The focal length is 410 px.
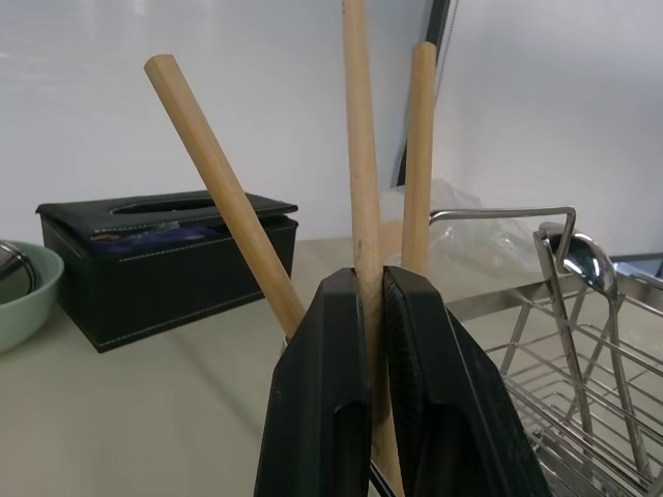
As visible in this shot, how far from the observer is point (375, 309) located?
91 millimetres

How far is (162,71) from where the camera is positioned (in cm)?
10.5

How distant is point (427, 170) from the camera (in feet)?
0.380

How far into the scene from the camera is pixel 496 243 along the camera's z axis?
0.545 metres

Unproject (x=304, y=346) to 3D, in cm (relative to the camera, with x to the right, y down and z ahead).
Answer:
(-0.4, 1.6, 6.6)

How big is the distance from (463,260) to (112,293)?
0.437 meters

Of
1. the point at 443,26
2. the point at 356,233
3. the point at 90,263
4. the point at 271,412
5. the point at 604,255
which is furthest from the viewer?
the point at 443,26

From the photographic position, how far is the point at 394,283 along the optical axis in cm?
8.3

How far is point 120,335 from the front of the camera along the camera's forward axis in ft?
1.067

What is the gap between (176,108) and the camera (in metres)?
0.107

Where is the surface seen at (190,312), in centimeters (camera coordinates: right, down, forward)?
(-12.6, 5.6, 36.5)

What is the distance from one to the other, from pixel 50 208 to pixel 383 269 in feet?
1.149

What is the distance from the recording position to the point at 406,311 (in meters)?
0.073

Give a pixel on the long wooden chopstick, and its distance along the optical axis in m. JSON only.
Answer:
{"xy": [357, 155], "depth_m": 0.103}

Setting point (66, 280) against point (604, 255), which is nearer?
point (604, 255)

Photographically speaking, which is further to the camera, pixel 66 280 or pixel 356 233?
pixel 66 280

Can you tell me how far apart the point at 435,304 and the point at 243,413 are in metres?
0.241

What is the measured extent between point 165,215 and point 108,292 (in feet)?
0.248
